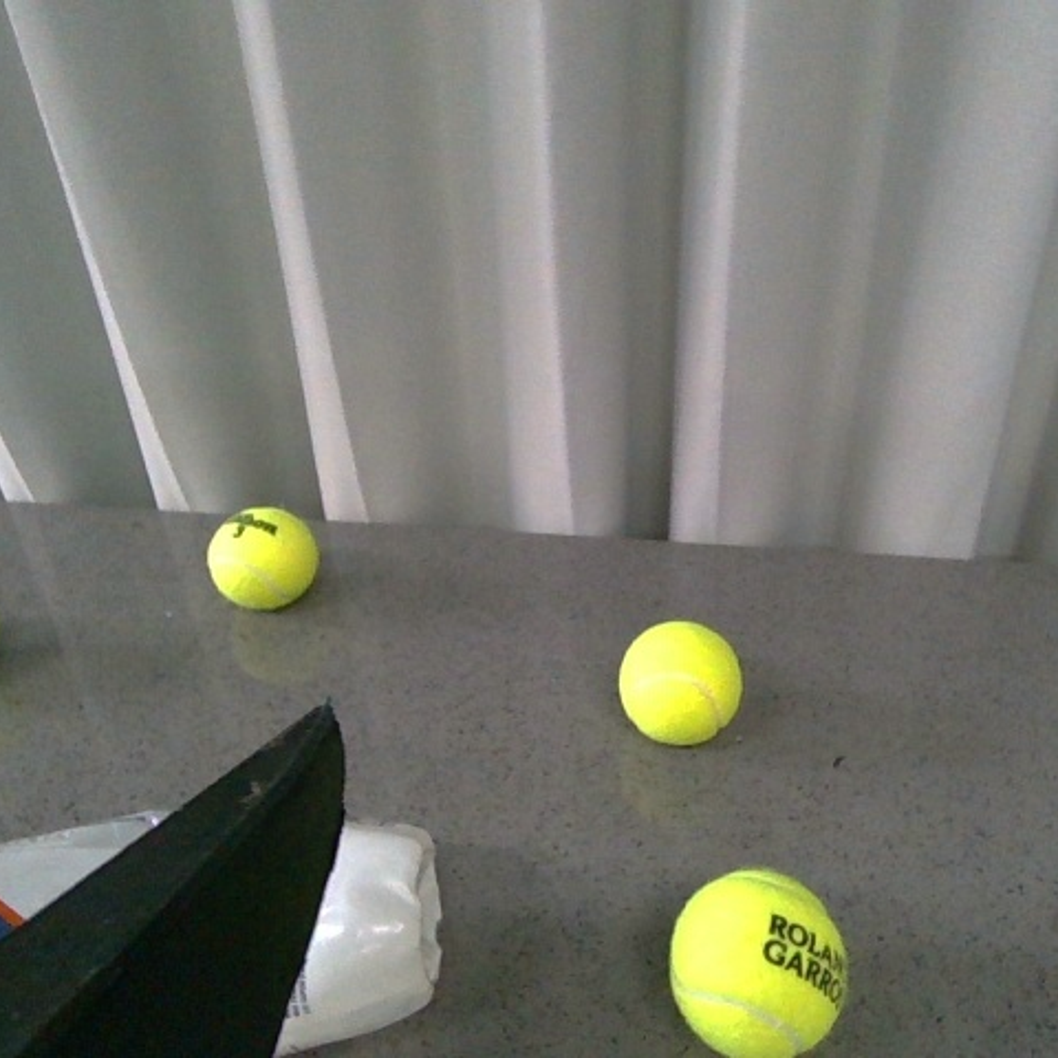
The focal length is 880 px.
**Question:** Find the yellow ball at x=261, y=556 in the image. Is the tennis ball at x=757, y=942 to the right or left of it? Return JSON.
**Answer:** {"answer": "right"}

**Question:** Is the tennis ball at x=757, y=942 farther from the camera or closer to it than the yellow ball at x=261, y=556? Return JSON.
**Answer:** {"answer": "closer"}

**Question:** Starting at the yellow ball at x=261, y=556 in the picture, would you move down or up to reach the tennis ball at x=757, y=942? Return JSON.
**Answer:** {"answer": "down"}

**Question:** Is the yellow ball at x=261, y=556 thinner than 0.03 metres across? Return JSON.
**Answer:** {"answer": false}

